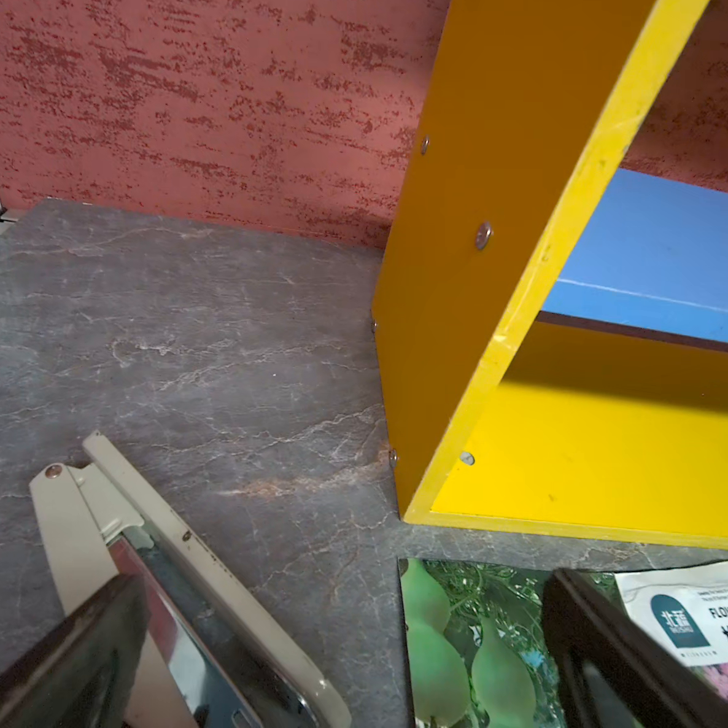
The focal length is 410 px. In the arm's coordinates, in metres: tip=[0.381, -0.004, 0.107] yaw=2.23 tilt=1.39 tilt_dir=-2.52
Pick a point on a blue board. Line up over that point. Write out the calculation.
Blue board: at (688, 261)
Spot straight below the gripper: (306, 687)
Gap right in the picture: about 0.139 m
Gap up in the picture: about 0.115 m
Picture right, in the arm's axes = (cos(yaw), sin(yaw)) = (cos(2.23), sin(2.23)) = (-0.612, 0.790)
Picture up, in the arm's axes = (-sin(yaw), cos(yaw)) = (-0.790, -0.612)
Move = gap right * picture right + gap up * picture up = 0.139 * (-0.612, 0.790) + 0.115 * (-0.790, -0.612) = (-0.176, 0.039) m
Goal = tip + move = (0.381, -0.004) + (-0.176, 0.039) = (0.205, 0.035) m
Distance to move = sqrt((-0.176)^2 + 0.039^2) = 0.180 m
Lined up already (within 0.02 m)? 0.180 >= 0.02, so no
